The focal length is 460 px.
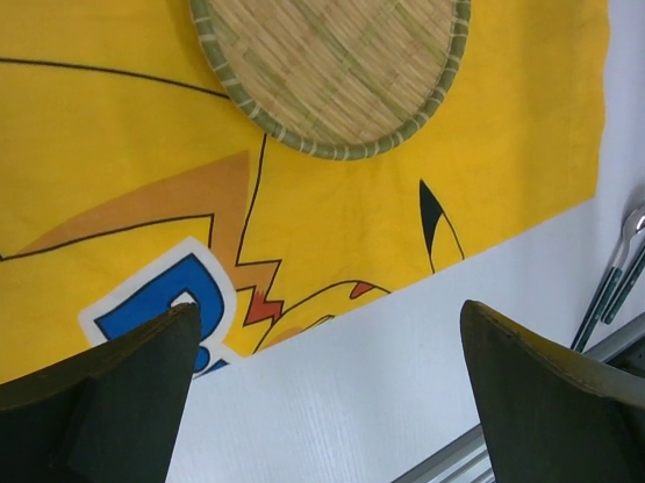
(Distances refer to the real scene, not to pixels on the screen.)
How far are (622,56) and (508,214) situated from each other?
0.19 m

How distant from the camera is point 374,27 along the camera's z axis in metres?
0.27

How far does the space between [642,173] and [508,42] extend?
10.51 inches

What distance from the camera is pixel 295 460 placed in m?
0.34

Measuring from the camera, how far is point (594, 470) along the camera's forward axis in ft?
0.24

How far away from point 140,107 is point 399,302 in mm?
225

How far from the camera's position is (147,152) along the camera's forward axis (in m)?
0.23

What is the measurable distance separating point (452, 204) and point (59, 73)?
26.9cm

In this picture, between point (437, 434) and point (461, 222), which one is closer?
point (461, 222)

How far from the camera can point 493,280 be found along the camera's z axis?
403 millimetres

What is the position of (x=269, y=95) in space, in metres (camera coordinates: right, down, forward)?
(-0.028, -0.077, 0.243)

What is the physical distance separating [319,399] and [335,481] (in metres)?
0.09

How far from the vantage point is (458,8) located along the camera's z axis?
289mm

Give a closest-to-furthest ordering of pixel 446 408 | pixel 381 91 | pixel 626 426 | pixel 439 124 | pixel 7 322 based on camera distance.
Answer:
pixel 626 426 < pixel 7 322 < pixel 381 91 < pixel 439 124 < pixel 446 408

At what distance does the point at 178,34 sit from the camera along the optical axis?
0.23m

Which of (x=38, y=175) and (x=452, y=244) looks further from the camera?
(x=452, y=244)

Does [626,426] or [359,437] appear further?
[359,437]

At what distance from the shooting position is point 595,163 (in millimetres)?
437

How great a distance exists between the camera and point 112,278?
238mm

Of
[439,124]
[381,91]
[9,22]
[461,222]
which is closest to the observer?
[9,22]

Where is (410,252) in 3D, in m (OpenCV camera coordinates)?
(0.066, 0.008, 0.342)

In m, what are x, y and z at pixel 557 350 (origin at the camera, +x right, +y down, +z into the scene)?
(0.052, 0.024, 0.098)

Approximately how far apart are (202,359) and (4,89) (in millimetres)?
171
